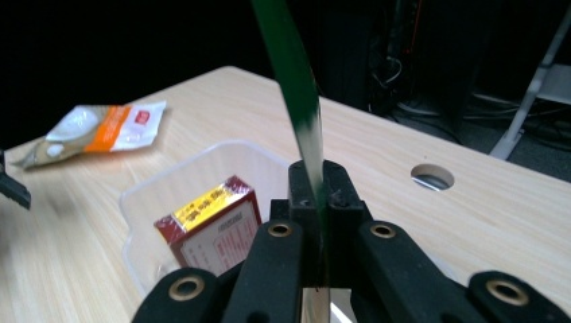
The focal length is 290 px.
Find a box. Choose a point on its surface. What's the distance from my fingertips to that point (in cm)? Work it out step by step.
Where the fingertips would meet: at (308, 178), depth ≈ 11.2 cm
Box: at (209, 229), depth ≈ 17.2 cm
Ahead = object depth - fingertip depth = 17.2 - 11.2 = 6.0 cm
Right of the fingertips ≈ -5.3 cm
Down from the fingertips ≈ 3.3 cm
Distance = √(ahead² + right² + down²) = √(6.0² + (-5.3)² + 3.3²) = 8.7 cm
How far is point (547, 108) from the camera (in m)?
1.57
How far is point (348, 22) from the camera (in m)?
1.29
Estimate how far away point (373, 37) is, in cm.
135.2
